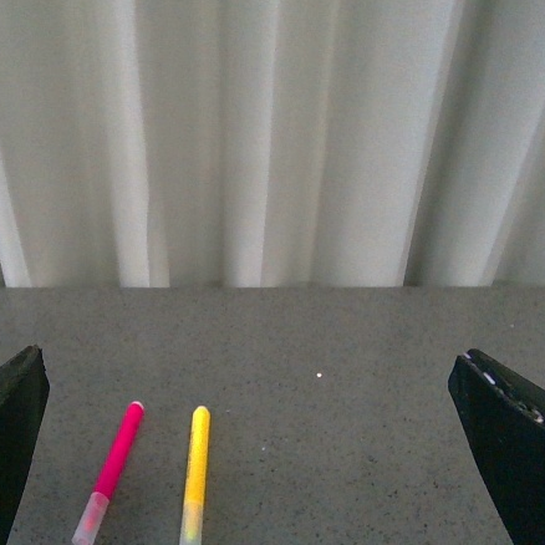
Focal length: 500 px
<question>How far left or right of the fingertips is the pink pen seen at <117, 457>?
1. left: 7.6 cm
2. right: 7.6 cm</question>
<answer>1</answer>
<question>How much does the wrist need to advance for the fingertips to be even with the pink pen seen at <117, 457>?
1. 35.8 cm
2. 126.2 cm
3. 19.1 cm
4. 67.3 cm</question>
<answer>3</answer>
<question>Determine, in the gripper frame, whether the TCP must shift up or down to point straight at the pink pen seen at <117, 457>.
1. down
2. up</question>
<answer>1</answer>
